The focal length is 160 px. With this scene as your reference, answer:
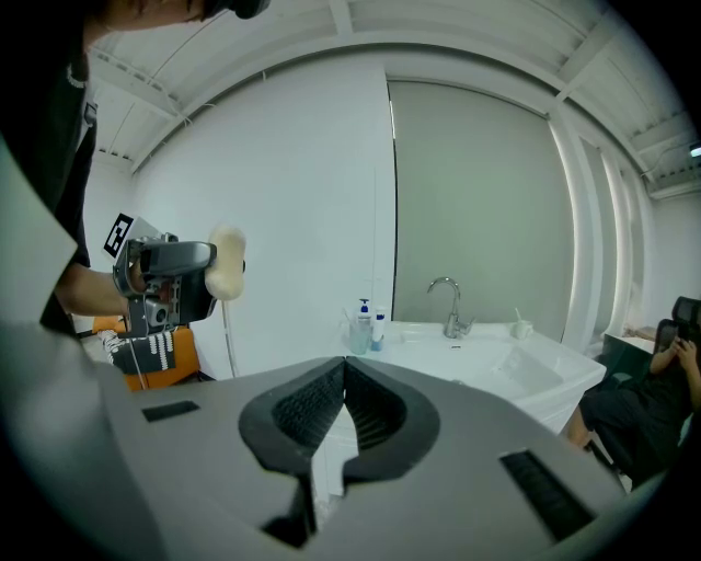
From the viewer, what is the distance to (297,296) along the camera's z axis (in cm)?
82.7

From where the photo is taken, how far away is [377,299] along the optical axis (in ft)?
2.475

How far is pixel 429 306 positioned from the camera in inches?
34.95

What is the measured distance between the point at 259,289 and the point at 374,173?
33.88 inches

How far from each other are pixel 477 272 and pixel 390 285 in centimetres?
56.2

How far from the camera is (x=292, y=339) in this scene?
853mm

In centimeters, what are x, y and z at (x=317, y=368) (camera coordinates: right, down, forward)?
(-1.8, 5.3, 8.9)

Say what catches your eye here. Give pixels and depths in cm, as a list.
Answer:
- tap (451, 324): 62.8 cm
- white washbasin counter (482, 362): 54.8 cm
- soap (227, 262): 14.7 cm

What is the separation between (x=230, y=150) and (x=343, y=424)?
159.7 cm

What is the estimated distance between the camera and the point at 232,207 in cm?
87.5

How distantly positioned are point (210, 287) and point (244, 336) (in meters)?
1.014

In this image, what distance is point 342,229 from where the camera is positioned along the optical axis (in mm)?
760

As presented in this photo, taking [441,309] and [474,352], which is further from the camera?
[441,309]

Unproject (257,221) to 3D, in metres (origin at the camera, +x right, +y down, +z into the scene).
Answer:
(-0.513, -0.318, 0.844)

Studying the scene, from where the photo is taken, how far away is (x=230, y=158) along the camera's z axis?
2.839ft

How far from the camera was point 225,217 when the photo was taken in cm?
89.2

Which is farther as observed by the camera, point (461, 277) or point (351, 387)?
point (461, 277)

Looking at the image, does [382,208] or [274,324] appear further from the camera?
[274,324]
